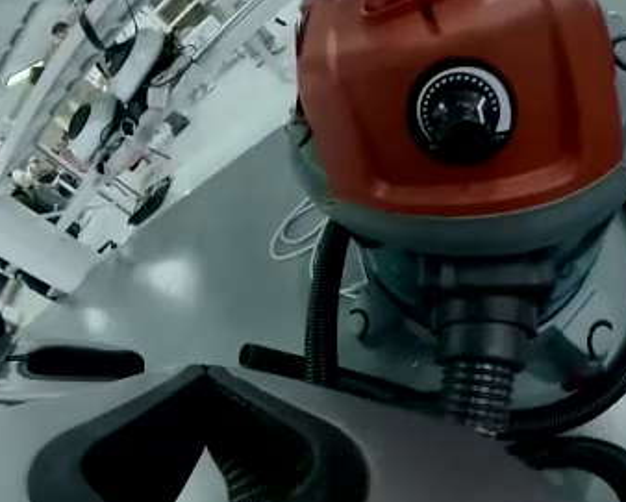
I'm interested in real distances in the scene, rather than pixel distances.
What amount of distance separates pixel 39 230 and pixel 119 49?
3.569 ft

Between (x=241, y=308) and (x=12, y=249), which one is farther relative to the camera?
(x=12, y=249)

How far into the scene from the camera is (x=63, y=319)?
3.657 ft

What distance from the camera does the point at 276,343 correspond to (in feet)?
1.81

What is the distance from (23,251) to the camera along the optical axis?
915mm

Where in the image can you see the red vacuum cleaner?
(456, 60)

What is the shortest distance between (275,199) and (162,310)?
48.6 cm

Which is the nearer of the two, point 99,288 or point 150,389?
point 150,389

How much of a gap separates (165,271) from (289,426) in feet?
3.05

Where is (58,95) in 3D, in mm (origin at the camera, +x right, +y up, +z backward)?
(-1237, 818, -886)

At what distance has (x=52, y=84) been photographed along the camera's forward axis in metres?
0.58

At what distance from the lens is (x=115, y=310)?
89.9cm

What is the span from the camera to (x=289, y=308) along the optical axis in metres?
0.58

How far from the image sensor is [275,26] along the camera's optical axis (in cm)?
260.5

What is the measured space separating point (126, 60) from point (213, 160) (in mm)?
746

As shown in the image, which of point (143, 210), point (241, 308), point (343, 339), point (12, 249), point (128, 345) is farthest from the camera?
point (143, 210)

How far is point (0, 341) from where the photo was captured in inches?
4.68

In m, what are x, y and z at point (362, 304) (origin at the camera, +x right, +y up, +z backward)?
(0.071, -0.076, -0.417)

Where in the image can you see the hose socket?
(471, 384)
